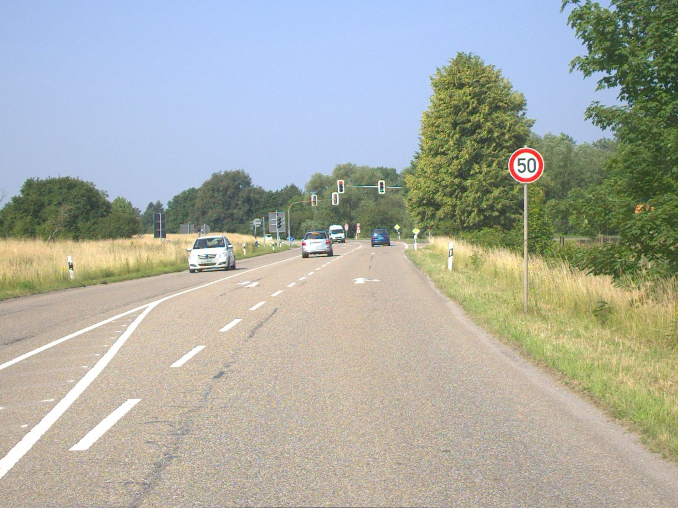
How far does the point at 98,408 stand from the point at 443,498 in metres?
4.85

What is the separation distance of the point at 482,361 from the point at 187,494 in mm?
8893

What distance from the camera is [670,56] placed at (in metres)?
23.0

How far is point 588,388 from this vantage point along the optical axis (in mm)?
13772

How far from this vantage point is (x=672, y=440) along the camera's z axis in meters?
10.3

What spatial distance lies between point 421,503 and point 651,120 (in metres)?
15.9

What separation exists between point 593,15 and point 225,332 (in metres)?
8.17

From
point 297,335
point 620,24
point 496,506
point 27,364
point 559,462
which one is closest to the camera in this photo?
point 496,506

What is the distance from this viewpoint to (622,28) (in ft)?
77.4

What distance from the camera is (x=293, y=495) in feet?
27.8

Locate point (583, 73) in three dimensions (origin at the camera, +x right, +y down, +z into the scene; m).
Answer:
(4.21, -3.08, 25.01)

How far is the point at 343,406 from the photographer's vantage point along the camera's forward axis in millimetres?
12633

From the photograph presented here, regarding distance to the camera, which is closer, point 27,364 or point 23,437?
point 23,437

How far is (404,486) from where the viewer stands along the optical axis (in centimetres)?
870

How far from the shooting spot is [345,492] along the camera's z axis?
857cm

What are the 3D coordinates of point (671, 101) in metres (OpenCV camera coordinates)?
(5.51, -2.51, 24.13)

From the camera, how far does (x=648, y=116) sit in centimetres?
2370

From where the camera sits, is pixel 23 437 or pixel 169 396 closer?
pixel 23 437

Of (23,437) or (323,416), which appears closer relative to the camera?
(23,437)

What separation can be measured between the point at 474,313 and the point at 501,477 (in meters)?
17.4

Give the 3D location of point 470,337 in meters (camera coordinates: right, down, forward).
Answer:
(1.89, 1.19, 20.91)

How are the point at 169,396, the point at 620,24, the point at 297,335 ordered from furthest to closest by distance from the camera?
the point at 620,24 → the point at 297,335 → the point at 169,396

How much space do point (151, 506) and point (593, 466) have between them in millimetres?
3098
